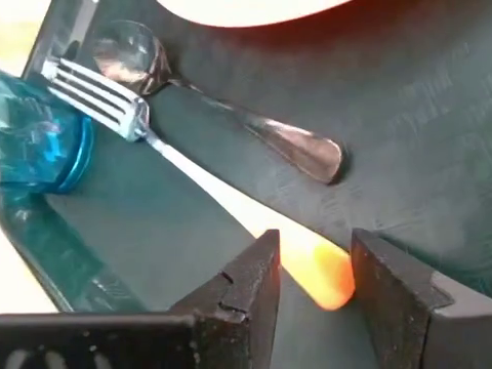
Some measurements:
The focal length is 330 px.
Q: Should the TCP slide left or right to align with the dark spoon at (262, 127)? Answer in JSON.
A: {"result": "left"}
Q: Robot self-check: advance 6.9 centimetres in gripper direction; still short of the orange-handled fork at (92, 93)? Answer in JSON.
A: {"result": true}
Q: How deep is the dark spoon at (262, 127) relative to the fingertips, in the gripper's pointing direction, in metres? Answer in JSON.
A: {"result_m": 0.052}
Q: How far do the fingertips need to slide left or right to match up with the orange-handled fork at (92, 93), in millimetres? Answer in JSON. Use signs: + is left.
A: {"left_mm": 125}
